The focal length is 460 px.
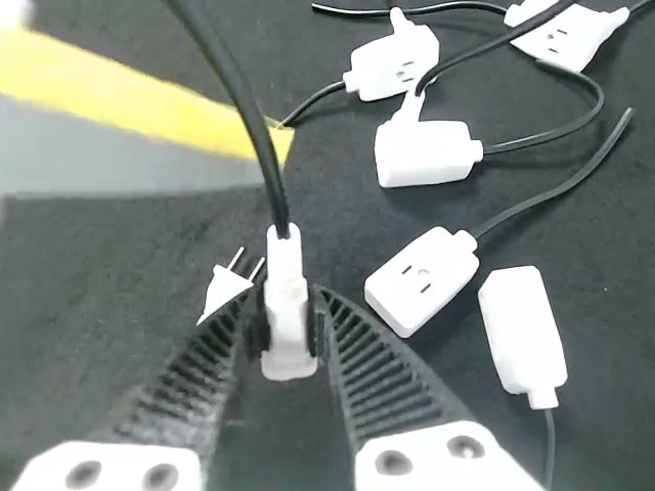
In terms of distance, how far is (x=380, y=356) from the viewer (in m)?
0.10

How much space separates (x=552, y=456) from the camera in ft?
0.61

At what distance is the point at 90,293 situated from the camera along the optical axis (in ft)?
0.80

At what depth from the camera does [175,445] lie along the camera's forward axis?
3.07 inches

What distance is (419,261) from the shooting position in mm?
209

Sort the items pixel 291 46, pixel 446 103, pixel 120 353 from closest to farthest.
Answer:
pixel 120 353
pixel 446 103
pixel 291 46

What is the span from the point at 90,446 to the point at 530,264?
0.20m

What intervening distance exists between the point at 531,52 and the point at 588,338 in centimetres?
17.5

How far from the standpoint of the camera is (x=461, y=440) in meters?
0.08

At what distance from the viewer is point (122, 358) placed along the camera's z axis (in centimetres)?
22.4

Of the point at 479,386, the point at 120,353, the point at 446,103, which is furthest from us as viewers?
the point at 446,103

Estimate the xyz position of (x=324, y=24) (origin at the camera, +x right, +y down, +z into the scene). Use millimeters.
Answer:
(2, -148, 322)

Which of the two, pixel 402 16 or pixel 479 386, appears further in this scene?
pixel 402 16

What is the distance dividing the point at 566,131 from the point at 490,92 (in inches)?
2.11

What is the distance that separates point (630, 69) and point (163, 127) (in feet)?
0.96

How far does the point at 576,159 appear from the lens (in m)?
0.25

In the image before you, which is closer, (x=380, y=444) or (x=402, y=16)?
(x=380, y=444)

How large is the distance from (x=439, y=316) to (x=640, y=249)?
10.2cm

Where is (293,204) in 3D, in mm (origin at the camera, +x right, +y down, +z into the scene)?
(-16, -19, 255)

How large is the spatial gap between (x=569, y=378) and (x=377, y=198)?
0.12m

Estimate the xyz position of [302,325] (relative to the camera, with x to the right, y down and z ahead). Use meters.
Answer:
(-0.005, 0.024, 0.126)

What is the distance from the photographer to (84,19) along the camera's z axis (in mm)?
356
